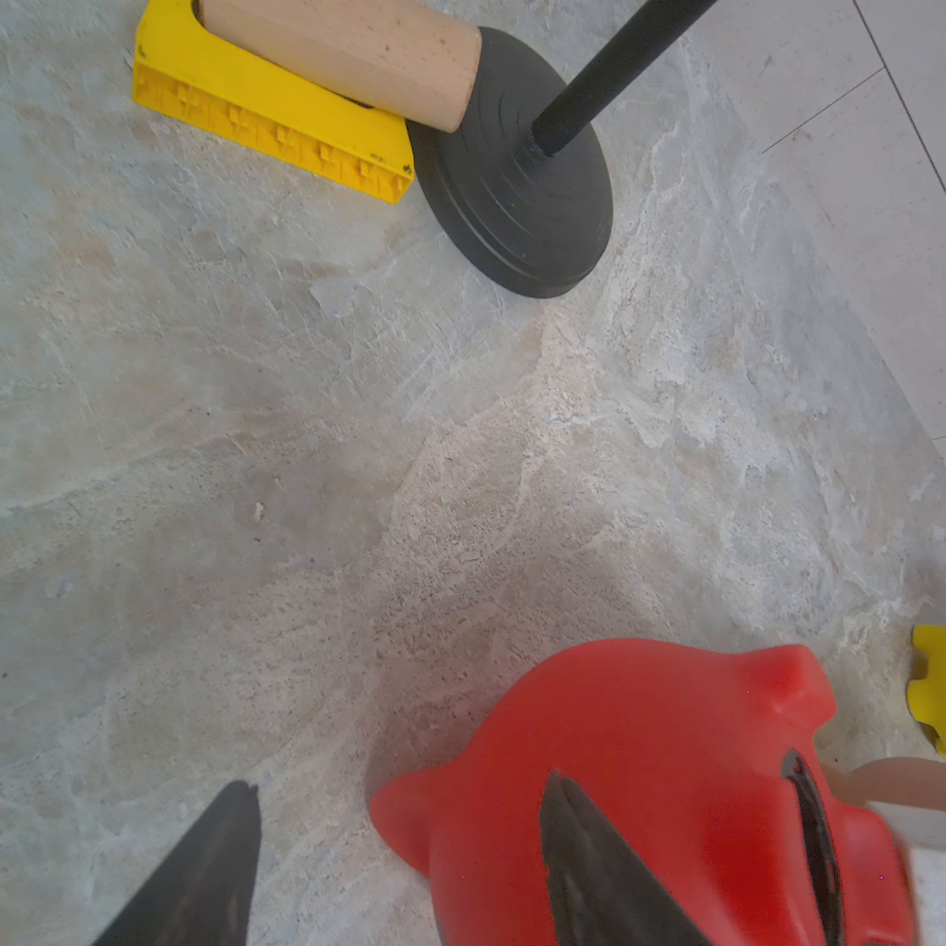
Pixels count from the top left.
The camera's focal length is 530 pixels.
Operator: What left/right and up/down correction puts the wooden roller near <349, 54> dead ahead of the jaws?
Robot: 18 mm left, then 131 mm up
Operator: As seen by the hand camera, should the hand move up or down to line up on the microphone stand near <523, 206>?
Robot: up
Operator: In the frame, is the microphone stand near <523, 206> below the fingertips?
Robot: no
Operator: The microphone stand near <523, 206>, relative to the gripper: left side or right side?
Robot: right
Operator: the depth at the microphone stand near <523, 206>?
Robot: 224 mm
